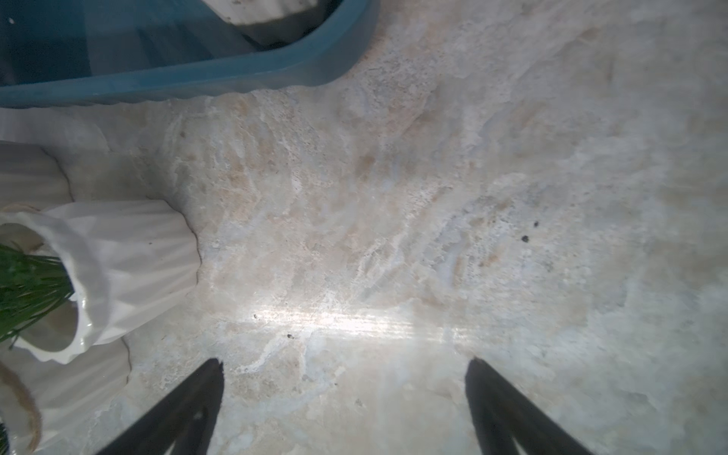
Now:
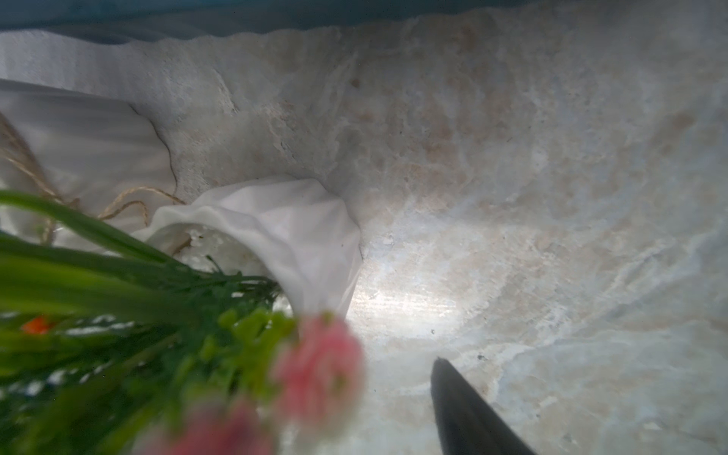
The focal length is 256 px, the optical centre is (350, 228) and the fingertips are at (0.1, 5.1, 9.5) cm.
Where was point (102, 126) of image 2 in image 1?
[10, 165]
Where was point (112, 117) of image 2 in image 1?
[21, 158]
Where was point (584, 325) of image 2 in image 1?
[348, 305]
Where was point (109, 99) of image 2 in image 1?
[26, 145]
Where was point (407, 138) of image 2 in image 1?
[217, 171]
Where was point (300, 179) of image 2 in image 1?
[148, 200]
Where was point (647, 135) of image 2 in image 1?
[352, 169]
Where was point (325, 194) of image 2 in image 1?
[161, 210]
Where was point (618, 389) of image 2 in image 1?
[381, 357]
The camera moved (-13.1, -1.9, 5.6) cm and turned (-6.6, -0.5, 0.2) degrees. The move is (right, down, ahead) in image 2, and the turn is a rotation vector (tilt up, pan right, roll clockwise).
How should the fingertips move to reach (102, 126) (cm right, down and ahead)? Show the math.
Same point in image 1: (10, 165)
Lens distortion: small
With the camera's turn undone = (10, 165) rotated by (6.6, 0.5, -0.2) degrees = (4, 135)
Shift in x = 4 - 102 = -98 px
Pixels from centre = 4 - 350 = -346 px
Depth = (focal length * move right - pixels from centre * move ahead) / shift = (256 * (-13.1) - (-346) * 5.6) / (-98) = (-3353.6 - (-1937.6)) / (-98) = -1416 / (-98) = 14.4 cm
Right of the camera ~ -14.0 cm
Down from the camera ~ -5.4 cm
Offset = (right, down, depth) - fingertips = (-14.0, -5.4, 14.4) - (0.1, 5.1, 9.5) = (-14.1, -10.5, 4.9) cm
Between the fingers? no
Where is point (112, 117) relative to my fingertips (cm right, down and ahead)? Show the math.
Same point in image 1: (21, 158)
Lens distortion: small
With the camera's turn undone = (21, 158) rotated by (6.6, 0.5, -0.2) degrees = (14, 127)
Shift in x = 14 - 112 = -98 px
Pixels from centre = 14 - 350 = -336 px
Depth = (focal length * move right - pixels from centre * move ahead) / shift = (256 * (-13.1) - (-336) * 5.6) / (-98) = (-3353.6 - (-1881.6)) / (-98) = -1472 / (-98) = 15.0 cm
Right of the camera ~ -13.9 cm
Down from the camera ~ -6.1 cm
Offset = (right, down, depth) - fingertips = (-13.9, -6.1, 15.0) - (0.1, 5.1, 9.5) = (-14.0, -11.2, 5.5) cm
Between the fingers? no
